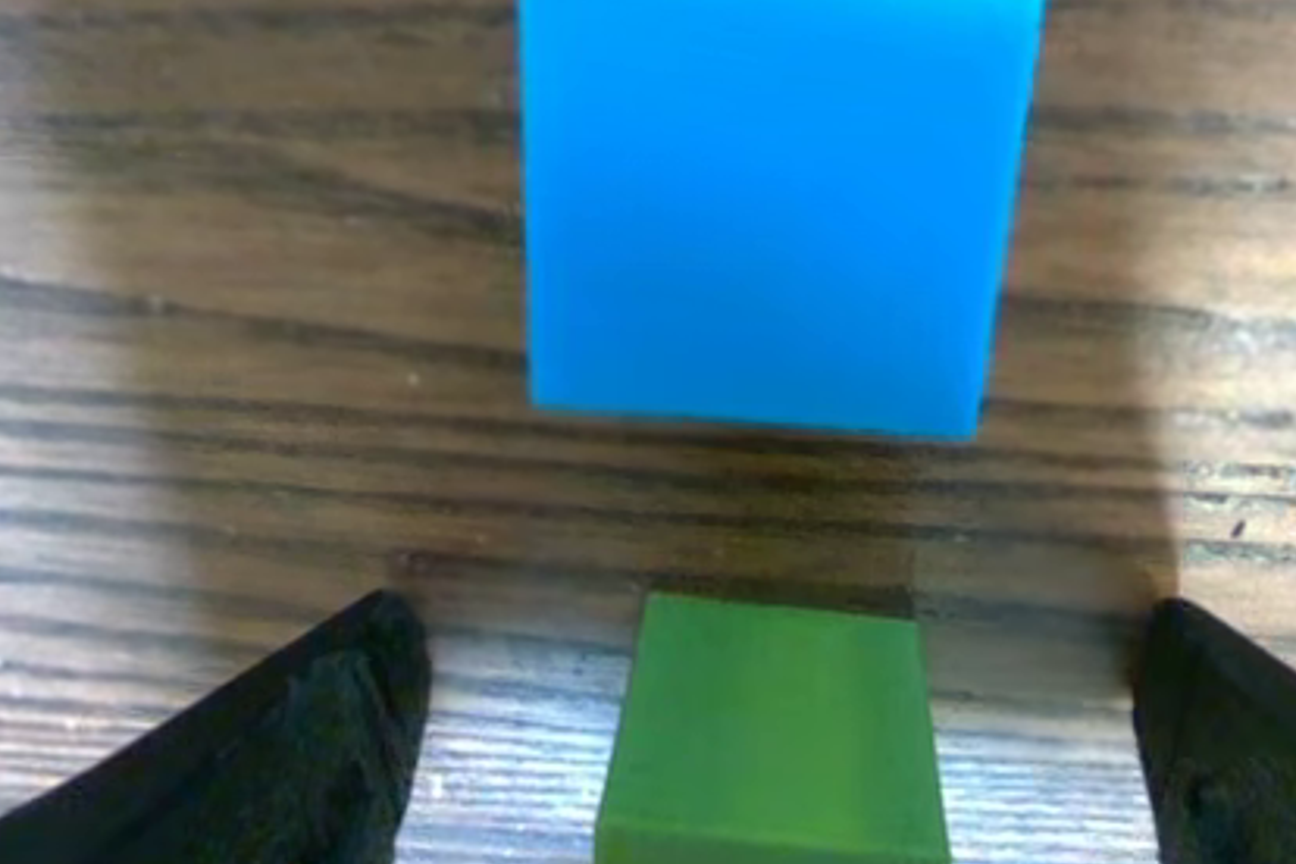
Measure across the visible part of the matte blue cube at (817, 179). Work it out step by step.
Actual size ≈ 2.6 cm
Edges: (523, 157), (1014, 194)
Size in the image = √((1014 - 523)² + (194 - 157)²) = 492 px
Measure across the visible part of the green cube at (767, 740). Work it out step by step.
Actual size ≈ 2.5 cm
Edges: (618, 740), (931, 740)
Size in the image = 931 - 618 = 313 px
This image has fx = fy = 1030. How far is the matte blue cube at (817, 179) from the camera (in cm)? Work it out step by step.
Depth = focal length × actual size / size in the image = 1030 × 2.6 / 492 = 5.4 cm
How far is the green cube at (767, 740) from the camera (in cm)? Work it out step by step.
Depth = focal length × actual size / size in the image = 1030 × 2.5 / 313 = 8.2 cm
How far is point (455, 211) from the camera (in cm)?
8.2
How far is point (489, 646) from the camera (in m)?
0.099
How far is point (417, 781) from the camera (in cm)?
8.1
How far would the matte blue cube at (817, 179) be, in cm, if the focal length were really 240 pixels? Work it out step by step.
Depth = focal length × actual size / size in the image = 240 × 2.6 / 492 = 1.3 cm
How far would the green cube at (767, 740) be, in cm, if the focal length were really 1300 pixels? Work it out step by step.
Depth = focal length × actual size / size in the image = 1300 × 2.5 / 313 = 10.4 cm
